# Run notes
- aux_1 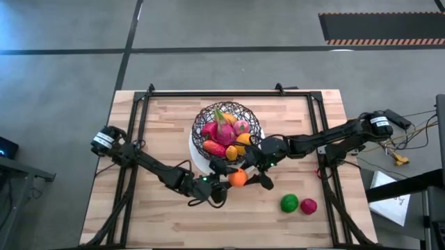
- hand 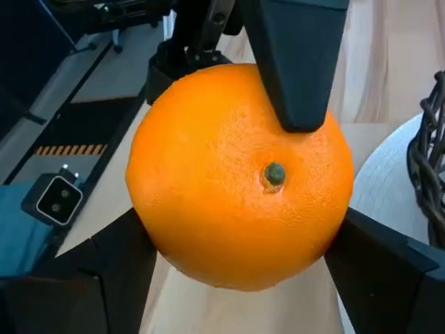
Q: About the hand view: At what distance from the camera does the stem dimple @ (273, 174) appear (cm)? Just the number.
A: 7.6
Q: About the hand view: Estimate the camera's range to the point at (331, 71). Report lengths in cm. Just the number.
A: 7.4
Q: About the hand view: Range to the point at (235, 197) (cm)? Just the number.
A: 7.3
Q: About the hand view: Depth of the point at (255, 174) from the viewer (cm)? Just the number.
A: 7.6
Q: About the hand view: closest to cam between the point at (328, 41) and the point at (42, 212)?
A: point at (328, 41)
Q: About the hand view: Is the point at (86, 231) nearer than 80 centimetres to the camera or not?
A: Yes.
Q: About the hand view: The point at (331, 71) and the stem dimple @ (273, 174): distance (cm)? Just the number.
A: 2.9
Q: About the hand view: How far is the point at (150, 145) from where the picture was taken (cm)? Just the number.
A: 8.1
